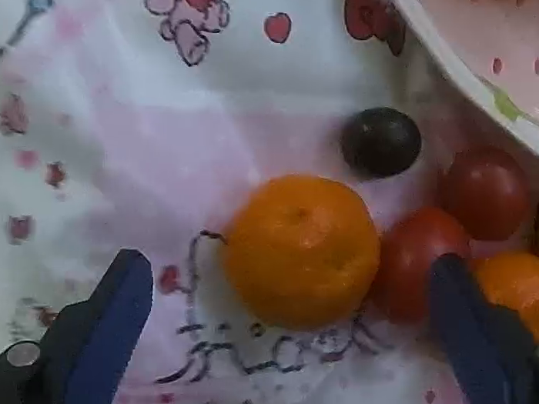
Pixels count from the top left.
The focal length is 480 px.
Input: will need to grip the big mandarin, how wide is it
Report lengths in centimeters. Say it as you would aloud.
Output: four centimetres
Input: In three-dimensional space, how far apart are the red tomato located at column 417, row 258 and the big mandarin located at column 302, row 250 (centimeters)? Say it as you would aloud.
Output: four centimetres
